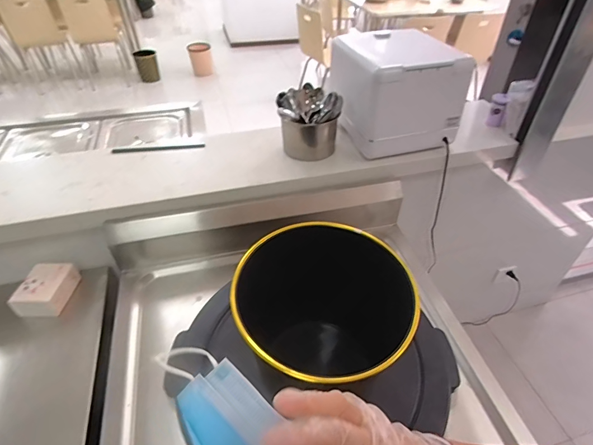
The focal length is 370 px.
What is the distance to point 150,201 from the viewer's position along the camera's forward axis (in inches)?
31.08

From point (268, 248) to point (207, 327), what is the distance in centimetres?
21.0

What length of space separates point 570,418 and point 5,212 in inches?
73.59

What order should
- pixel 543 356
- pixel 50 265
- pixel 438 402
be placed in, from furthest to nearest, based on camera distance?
pixel 543 356 → pixel 50 265 → pixel 438 402

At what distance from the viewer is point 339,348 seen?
2.278 feet

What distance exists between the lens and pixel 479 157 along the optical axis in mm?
1050

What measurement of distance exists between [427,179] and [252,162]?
462mm

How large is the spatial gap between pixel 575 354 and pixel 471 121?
1.109 metres

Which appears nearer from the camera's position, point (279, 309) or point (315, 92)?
point (279, 309)

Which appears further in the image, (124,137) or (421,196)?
(124,137)

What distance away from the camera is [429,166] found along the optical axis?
0.944 metres

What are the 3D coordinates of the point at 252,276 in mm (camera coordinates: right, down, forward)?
(-83, 102, 707)

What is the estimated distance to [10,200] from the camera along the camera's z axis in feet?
2.647

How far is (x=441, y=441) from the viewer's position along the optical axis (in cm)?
29.7

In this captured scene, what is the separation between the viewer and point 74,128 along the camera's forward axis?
1.373m

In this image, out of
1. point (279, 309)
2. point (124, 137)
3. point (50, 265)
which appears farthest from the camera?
point (124, 137)

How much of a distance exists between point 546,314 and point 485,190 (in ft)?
2.094

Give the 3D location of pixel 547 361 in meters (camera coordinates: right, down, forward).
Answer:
(1.052, 0.579, 1.507)

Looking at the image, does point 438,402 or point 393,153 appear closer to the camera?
point 438,402

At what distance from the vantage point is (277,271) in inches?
27.74

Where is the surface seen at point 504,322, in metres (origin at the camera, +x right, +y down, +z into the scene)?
(0.932, 0.447, 1.619)

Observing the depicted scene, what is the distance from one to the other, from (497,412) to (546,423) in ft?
3.260

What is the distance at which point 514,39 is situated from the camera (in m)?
1.427
